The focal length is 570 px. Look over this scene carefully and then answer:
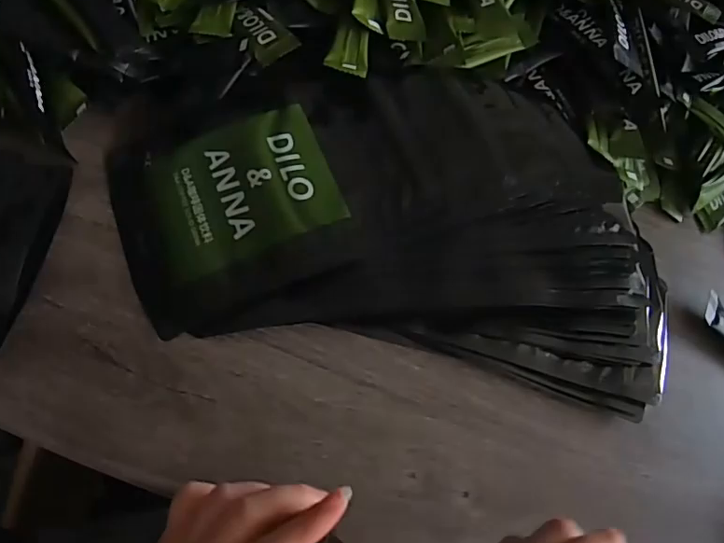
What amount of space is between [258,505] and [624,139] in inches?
12.42

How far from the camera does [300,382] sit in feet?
0.974

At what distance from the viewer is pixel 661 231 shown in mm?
375

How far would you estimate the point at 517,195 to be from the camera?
0.302 m

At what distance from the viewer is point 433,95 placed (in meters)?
0.325

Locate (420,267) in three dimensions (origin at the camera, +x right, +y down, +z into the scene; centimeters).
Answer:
(3.0, -0.2, 29.3)

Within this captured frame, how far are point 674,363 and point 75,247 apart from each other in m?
0.378

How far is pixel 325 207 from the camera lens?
0.956ft

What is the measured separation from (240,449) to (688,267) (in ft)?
1.079

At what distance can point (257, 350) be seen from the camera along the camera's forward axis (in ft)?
0.974

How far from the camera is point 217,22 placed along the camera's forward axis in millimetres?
315

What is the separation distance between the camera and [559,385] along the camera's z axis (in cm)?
31.6

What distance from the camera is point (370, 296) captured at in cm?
29.1

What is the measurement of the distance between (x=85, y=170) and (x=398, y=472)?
24.8 cm

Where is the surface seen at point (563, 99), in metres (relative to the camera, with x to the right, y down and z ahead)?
(0.143, -0.118, 0.371)

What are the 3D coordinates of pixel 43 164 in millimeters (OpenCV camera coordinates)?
(-182, -64, 290)

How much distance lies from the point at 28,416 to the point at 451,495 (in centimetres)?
23.3
